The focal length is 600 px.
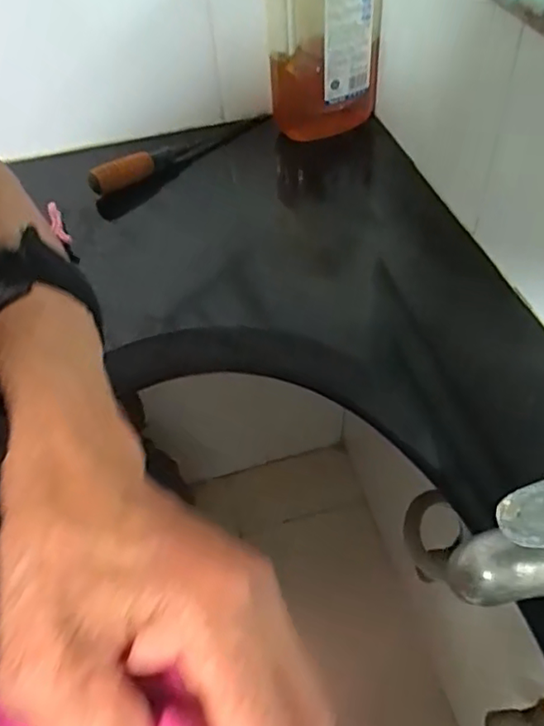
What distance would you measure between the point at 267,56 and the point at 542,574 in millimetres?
534

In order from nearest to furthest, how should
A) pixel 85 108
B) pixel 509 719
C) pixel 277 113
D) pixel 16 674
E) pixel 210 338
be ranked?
pixel 16 674
pixel 210 338
pixel 509 719
pixel 277 113
pixel 85 108

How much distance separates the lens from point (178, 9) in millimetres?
640

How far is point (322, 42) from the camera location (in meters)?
0.583

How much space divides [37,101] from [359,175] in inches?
17.85

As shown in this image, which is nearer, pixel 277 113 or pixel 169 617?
pixel 169 617

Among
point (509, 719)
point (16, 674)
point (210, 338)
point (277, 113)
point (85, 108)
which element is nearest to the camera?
point (16, 674)

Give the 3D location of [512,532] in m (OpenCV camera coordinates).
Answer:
(0.107, 0.074, 0.265)

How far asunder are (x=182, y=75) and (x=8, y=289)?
1.876ft

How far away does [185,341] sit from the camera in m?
0.477

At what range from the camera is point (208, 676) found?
0.156 m

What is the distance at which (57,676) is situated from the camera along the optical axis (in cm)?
15.7

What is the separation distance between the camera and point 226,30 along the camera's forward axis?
61.8cm

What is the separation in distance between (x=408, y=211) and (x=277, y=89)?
0.195 m

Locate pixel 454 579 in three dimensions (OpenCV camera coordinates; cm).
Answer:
(9.3, 10.9, 30.5)

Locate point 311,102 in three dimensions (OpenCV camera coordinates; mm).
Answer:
(42, -274, 620)

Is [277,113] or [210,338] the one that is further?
[277,113]

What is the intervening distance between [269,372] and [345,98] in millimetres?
334

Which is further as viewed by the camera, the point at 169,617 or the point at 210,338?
the point at 210,338

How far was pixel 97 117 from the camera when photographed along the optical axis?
2.690ft

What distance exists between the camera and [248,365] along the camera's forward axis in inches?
18.63

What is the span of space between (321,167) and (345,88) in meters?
0.084

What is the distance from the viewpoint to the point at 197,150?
654mm
